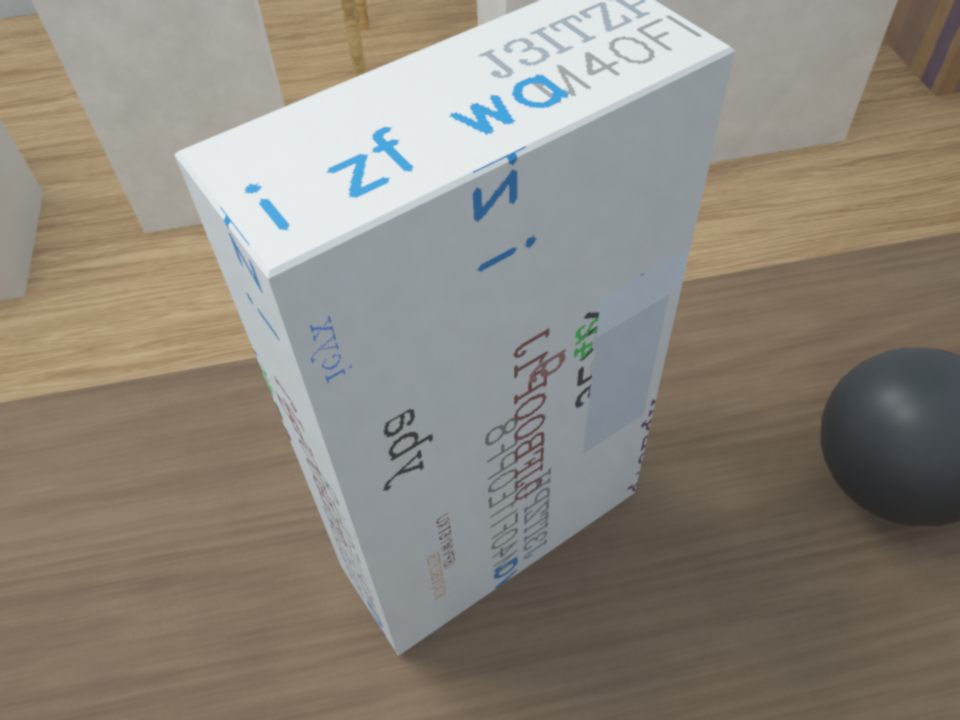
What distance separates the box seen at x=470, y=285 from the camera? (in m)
0.154 m
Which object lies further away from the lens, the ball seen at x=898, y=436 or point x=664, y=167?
The ball seen at x=898, y=436
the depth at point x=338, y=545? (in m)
0.246 m
